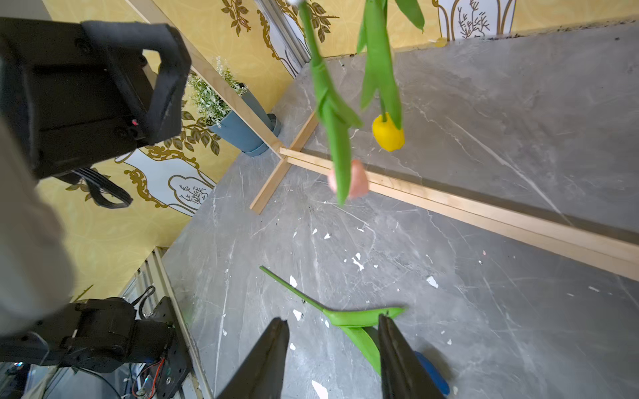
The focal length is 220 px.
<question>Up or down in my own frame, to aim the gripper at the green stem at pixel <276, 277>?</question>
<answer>down</answer>
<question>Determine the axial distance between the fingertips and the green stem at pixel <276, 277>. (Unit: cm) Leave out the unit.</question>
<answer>22.4</answer>
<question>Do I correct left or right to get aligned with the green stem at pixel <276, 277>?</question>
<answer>left</answer>
